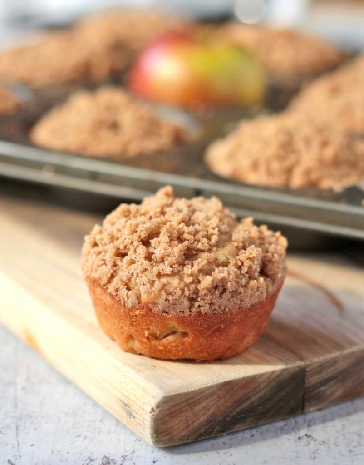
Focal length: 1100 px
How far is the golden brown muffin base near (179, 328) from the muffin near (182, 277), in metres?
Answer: 0.018 metres
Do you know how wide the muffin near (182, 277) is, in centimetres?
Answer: 7.0 centimetres
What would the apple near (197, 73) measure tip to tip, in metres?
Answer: 0.079 metres
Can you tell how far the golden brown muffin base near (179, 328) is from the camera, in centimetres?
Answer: 38.1 centimetres
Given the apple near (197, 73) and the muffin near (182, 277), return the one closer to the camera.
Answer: the muffin
